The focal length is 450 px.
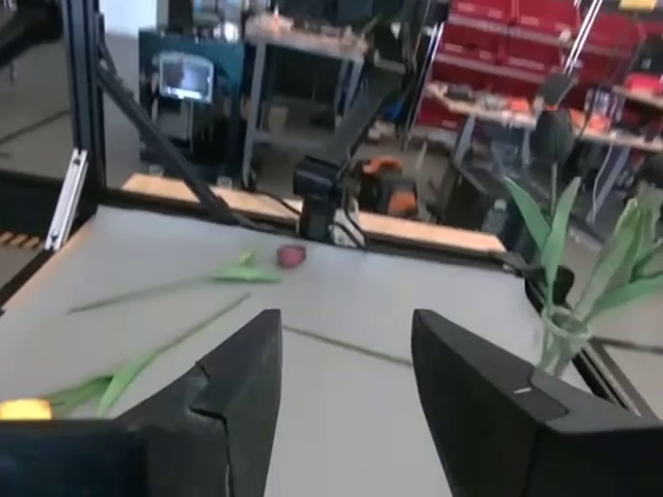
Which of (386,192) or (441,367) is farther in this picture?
(386,192)

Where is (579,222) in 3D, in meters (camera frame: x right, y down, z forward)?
(1.866, -0.193, 3.468)

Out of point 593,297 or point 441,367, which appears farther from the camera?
point 593,297

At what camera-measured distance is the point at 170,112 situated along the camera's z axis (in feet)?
8.62

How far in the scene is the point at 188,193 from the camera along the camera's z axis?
0.79 meters

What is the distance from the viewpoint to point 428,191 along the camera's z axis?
135.48 inches

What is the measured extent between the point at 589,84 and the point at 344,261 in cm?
403.7

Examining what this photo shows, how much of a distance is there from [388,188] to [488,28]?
276.6 centimetres

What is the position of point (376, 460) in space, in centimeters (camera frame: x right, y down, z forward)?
(4.3, 20.4, 42.9)

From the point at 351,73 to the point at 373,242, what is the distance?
2353 millimetres

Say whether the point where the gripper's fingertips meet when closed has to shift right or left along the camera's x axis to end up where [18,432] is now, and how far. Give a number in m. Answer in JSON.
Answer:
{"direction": "left", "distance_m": 0.029}

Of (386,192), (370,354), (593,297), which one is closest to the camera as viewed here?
(593,297)

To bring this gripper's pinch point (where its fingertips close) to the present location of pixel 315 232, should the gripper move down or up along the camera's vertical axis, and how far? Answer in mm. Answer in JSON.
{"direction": "up", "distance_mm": 45}

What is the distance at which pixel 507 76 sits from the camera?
4.04 m

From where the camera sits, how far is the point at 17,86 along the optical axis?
343.5cm

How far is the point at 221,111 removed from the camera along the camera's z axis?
9.333ft

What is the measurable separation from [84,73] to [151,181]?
0.849 ft

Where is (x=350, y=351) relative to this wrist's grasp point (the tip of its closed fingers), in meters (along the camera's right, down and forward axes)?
(0.018, 0.107, 0.438)

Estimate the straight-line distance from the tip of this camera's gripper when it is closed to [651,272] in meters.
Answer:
0.35

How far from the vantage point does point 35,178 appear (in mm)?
709

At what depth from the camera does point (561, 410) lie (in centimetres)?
6.3

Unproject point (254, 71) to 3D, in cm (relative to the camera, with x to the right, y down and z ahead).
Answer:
(-45.2, -104.1, 259.6)

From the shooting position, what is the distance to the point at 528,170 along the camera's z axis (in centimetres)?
378.9

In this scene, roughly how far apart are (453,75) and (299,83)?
5.757ft

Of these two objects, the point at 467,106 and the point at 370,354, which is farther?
the point at 467,106

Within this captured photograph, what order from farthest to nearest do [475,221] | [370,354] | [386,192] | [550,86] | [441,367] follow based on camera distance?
[550,86] > [475,221] > [386,192] > [370,354] > [441,367]

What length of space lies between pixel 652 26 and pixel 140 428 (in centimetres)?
505.6
